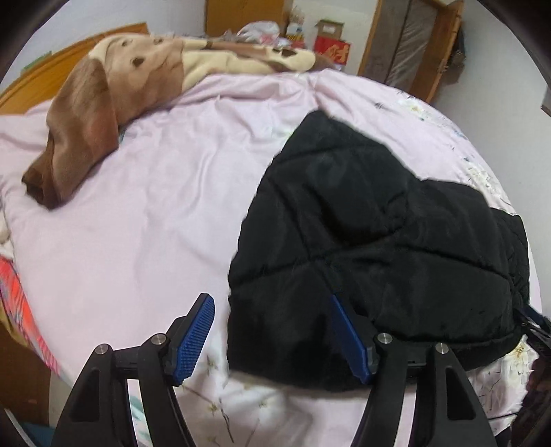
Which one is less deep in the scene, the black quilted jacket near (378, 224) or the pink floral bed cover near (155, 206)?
black quilted jacket
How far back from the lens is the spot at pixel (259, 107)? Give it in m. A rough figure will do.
0.48
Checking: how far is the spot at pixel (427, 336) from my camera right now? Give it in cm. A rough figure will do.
13
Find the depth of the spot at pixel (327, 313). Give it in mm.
143
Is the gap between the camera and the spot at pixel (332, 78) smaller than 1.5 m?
Yes.
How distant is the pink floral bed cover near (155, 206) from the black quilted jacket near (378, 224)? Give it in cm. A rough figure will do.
31
